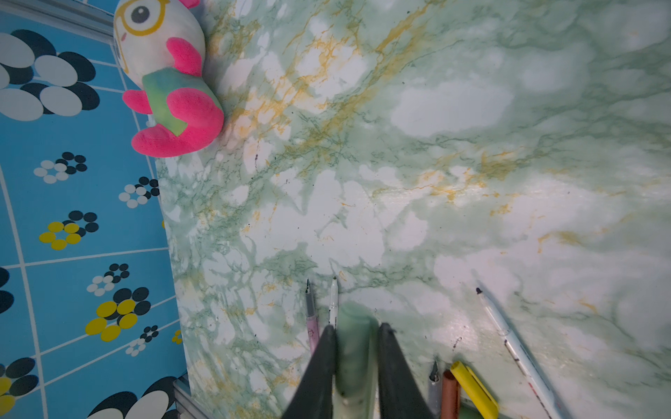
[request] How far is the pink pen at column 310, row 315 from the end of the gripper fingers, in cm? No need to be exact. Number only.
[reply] 19
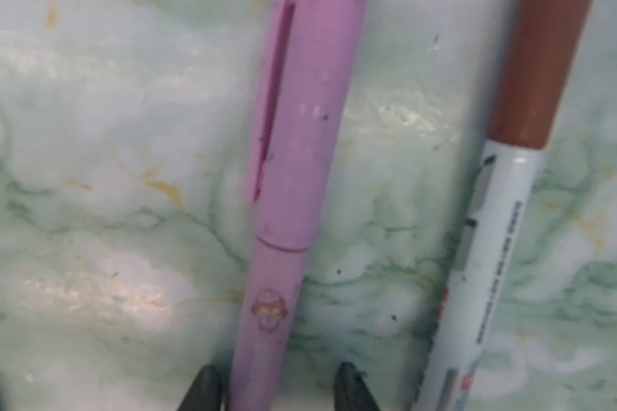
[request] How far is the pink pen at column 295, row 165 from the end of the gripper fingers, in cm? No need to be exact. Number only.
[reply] 6
